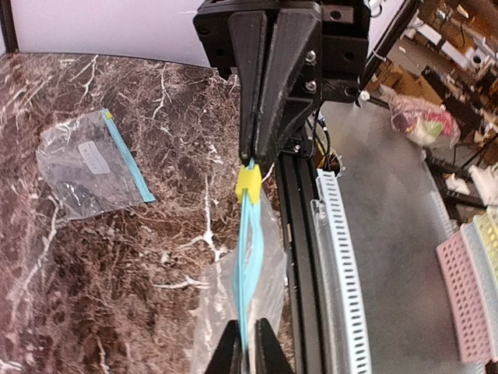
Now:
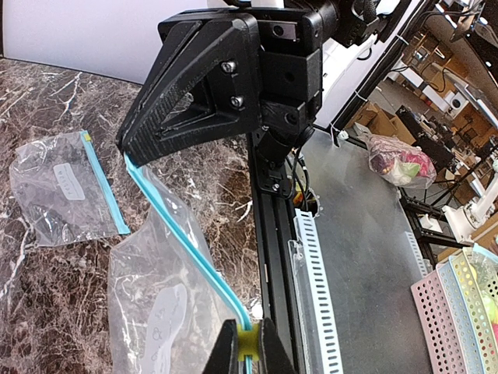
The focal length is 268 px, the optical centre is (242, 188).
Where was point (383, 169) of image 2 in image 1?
[405, 128]
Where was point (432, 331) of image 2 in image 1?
[457, 294]
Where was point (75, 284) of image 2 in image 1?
[105, 252]
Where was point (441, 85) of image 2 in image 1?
[460, 41]
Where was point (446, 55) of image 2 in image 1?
[469, 13]
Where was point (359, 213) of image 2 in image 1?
[382, 172]
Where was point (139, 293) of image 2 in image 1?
[166, 256]
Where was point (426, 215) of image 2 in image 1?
[452, 175]
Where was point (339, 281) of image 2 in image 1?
[363, 240]
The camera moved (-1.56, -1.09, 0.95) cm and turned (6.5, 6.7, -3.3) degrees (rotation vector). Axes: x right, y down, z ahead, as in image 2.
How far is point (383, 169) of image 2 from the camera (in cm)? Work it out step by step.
In image 1: (405, 128)
Lens distortion: too large to triangulate
Depth by eye: about 67.1 cm
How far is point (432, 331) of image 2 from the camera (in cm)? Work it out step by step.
In image 1: (457, 294)
Lens distortion: too large to triangulate
Depth by eye: about 40.4 cm
